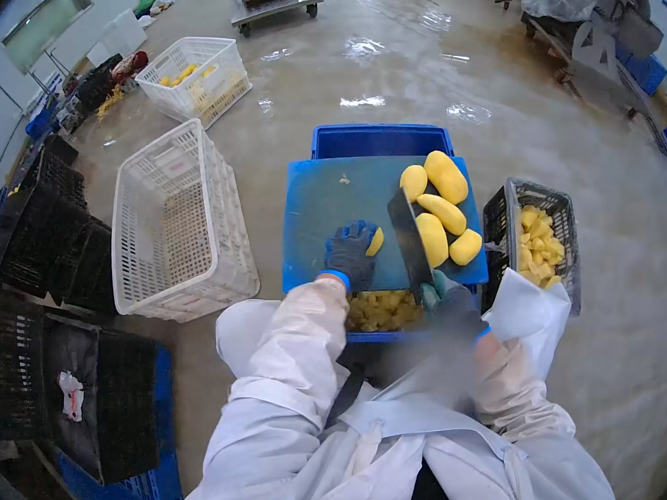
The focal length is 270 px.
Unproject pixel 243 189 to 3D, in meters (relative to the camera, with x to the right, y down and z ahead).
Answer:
(-0.363, -0.244, 1.048)

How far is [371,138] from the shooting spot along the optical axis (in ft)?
2.235

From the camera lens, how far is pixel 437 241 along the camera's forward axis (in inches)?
21.00

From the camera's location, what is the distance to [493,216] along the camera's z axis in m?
0.807

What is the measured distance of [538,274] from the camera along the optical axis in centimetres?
69.4

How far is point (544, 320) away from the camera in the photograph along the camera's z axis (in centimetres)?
35.0

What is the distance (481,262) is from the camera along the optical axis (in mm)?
534

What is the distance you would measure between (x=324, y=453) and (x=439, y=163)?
1.984 ft

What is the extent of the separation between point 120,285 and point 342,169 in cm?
71.9

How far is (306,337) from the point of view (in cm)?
33.1

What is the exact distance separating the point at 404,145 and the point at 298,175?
0.295 meters

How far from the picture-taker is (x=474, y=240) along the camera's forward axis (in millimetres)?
541

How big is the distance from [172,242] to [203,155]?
441 millimetres

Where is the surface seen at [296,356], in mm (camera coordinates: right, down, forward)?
(-45, 125, 303)

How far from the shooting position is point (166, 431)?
28.10 inches

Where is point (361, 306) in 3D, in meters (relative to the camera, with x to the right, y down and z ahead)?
(0.074, 0.151, 0.723)

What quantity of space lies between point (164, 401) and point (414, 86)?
65.58 inches

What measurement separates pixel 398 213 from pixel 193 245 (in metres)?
0.809
